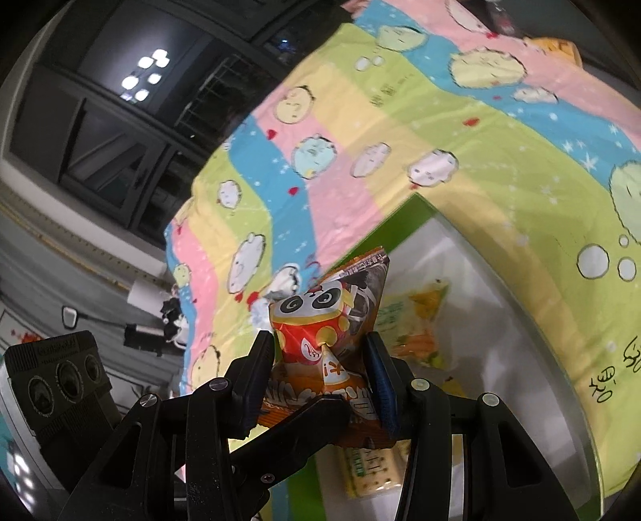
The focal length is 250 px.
For pixel (296, 343) and pixel (383, 312), whose distance to the camera is larger? pixel (383, 312)
At which pixel can you see the orange panda snack packet, and how far away, in centimeters? (333, 333), 9.8 cm
Pixel (271, 261): less than 40 cm from camera? no
The striped cartoon cloth seen at (501, 132) — depth in centimeters? about 20.9 cm
